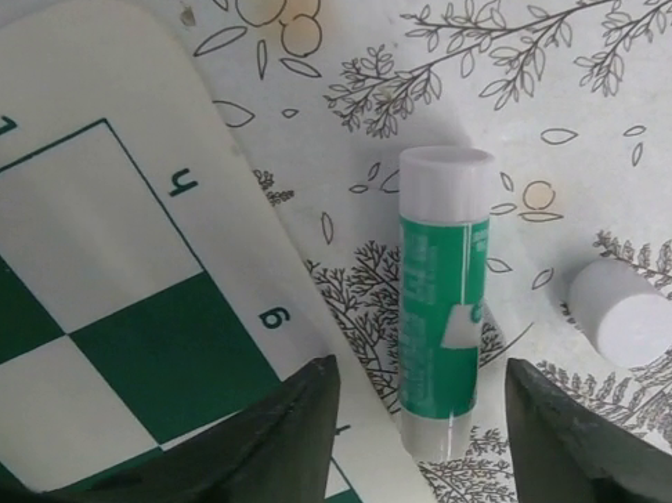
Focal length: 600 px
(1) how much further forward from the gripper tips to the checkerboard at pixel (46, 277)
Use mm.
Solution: 7 mm
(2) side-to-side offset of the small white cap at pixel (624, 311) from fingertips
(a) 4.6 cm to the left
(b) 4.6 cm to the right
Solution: (b) 4.6 cm to the right
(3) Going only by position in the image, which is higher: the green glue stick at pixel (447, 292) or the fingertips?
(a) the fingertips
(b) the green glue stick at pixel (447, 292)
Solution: (b) the green glue stick at pixel (447, 292)
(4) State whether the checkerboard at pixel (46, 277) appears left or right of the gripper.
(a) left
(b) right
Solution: (a) left
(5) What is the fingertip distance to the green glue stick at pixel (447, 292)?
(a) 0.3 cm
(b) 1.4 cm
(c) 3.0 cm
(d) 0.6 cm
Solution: (c) 3.0 cm
